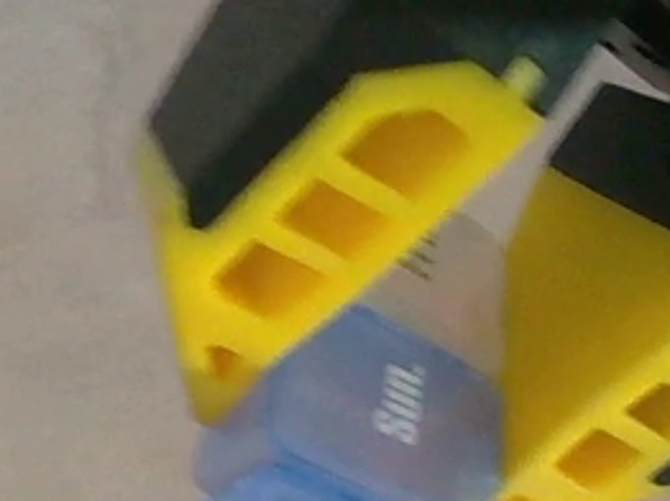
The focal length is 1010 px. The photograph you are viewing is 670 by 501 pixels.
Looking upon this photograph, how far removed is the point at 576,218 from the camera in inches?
6.38

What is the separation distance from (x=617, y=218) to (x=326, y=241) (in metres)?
0.055

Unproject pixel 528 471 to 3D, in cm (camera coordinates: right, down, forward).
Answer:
(2.8, 3.2, 14.4)

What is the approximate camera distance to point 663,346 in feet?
0.436

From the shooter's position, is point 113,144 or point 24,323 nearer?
point 24,323

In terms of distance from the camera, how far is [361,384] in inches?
5.32

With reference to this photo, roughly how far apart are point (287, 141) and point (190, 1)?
0.545m

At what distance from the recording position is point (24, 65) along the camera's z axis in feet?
1.884

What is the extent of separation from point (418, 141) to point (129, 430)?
12.22 inches

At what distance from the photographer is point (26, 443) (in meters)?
0.392

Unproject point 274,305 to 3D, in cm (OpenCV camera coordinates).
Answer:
(-0.8, 0.7, 12.5)

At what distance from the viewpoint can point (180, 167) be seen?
0.118m

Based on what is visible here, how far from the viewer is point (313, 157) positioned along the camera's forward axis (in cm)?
11.1

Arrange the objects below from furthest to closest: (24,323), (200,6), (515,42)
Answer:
(200,6) > (24,323) > (515,42)

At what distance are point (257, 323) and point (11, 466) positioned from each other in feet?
0.966

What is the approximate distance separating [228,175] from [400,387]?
4.4 cm

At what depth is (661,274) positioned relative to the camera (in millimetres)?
140

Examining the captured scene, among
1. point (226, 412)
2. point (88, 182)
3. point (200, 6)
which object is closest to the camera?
point (226, 412)

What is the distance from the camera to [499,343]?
0.159 m

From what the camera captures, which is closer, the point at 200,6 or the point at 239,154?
the point at 239,154

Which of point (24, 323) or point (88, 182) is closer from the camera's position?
point (24, 323)

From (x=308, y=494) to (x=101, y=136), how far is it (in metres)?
0.436

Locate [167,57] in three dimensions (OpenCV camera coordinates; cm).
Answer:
(-9.6, -10.8, 58.7)
